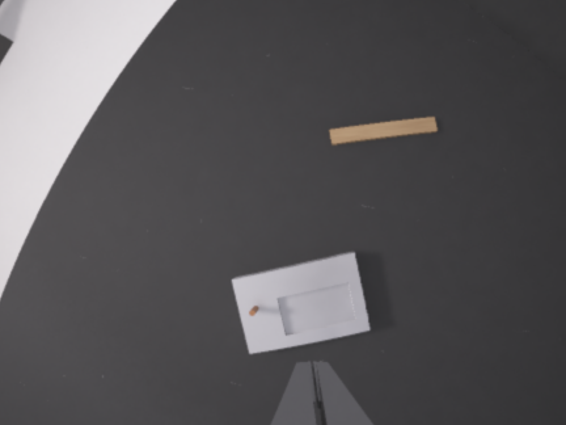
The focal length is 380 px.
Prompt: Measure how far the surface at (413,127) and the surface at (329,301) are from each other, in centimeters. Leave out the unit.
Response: 20

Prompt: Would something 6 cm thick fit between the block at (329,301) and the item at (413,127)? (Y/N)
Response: Y

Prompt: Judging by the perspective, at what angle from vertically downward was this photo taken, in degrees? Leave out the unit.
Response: 6

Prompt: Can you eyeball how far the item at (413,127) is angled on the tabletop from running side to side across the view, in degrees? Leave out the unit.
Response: 8

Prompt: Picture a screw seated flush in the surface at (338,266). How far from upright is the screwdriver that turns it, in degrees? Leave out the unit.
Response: 0

